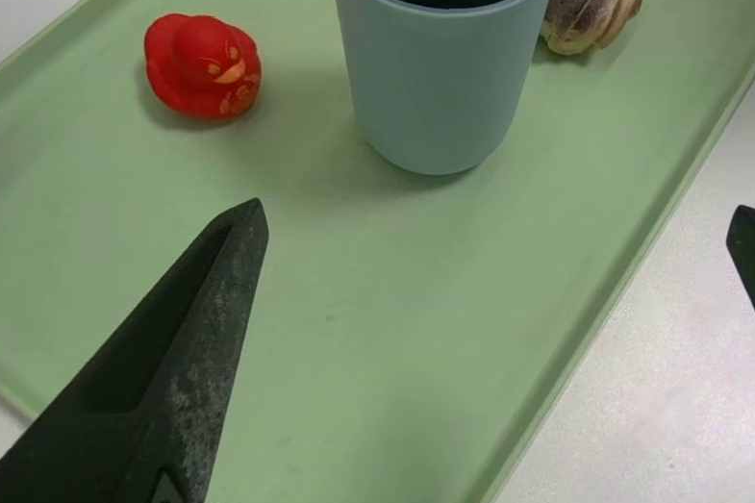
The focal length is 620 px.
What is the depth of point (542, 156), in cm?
27.1
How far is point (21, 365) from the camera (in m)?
0.23
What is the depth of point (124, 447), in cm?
6.8
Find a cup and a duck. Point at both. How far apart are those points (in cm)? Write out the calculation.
Cup: pixel (440, 39), depth ≈ 17.6 cm
Duck: pixel (201, 64), depth ≈ 24.0 cm
Difference in the image plane ≈ 9.5 cm
Depth difference = 24.0 - 17.6 = 6.4 cm
Distance = sqrt(difference in the image plane^2 + depth difference^2) = sqrt(9.5^2 + 6.4^2) = 11.5 cm
